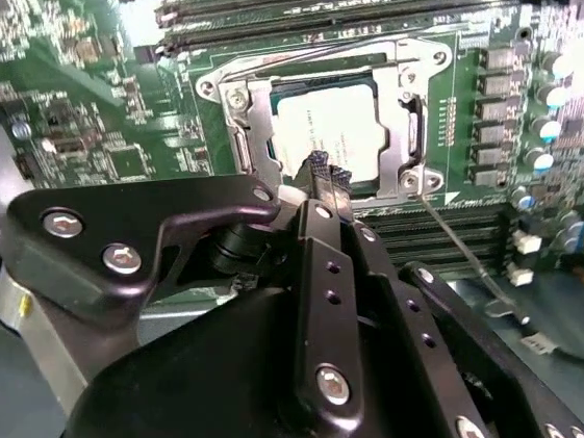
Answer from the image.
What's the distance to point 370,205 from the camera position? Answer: ~19.9 centimeters
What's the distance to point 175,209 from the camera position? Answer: ~8.9 centimeters
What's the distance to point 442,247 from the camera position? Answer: ~20.9 centimeters
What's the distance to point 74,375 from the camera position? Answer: ~6.3 centimeters
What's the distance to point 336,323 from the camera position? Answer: ~7.6 centimeters
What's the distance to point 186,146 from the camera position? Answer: ~18.4 centimeters
